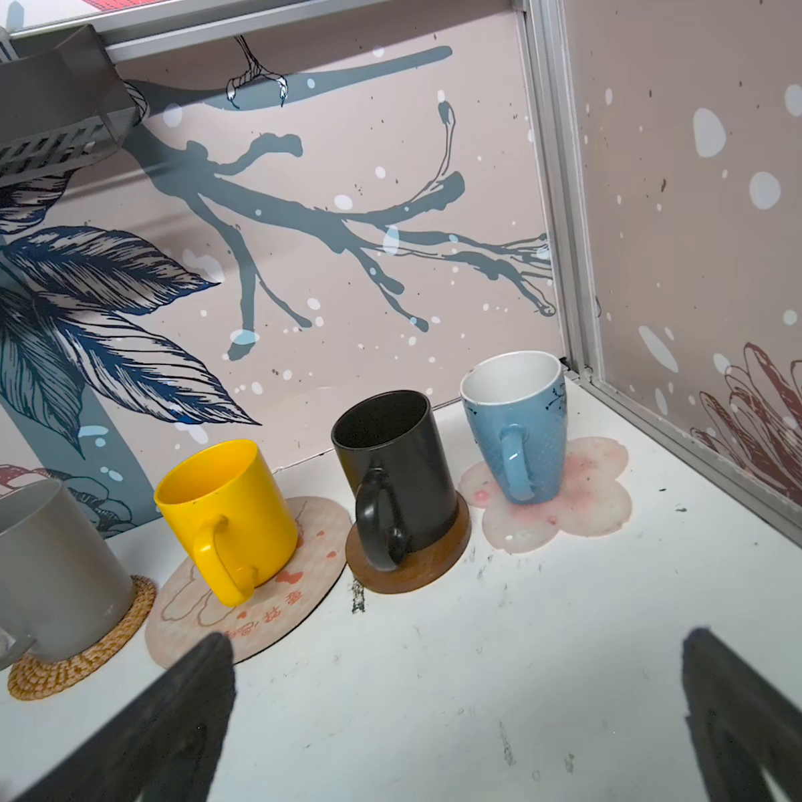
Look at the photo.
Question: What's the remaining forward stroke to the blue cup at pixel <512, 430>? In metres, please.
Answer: Something like 0.216 m.

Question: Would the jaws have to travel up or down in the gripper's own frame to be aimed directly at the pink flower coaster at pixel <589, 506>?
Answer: You'd move down.

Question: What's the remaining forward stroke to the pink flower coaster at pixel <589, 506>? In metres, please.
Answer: Something like 0.224 m.

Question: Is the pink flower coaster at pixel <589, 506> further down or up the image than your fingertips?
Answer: In the image, the pink flower coaster at pixel <589, 506> appears further up.

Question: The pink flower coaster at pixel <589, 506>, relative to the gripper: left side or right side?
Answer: Right, no doubt.

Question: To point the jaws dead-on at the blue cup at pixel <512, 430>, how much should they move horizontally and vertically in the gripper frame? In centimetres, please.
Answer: The gripper should go 4.2 cm right and 7.9 cm down.

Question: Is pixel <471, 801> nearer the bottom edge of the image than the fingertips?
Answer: Yes.

